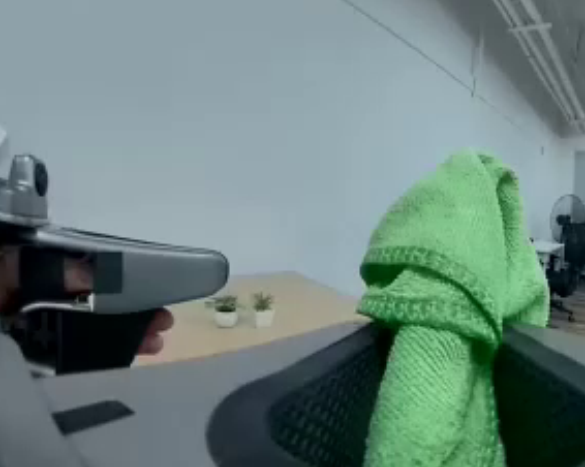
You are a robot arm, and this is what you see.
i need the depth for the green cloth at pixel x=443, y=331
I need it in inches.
3.1
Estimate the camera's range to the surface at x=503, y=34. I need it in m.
2.447
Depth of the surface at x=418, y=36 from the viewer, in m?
1.803
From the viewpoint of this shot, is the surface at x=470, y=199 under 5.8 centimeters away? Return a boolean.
false
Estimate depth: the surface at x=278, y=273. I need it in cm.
145.1
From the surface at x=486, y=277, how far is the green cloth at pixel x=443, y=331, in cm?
2.0
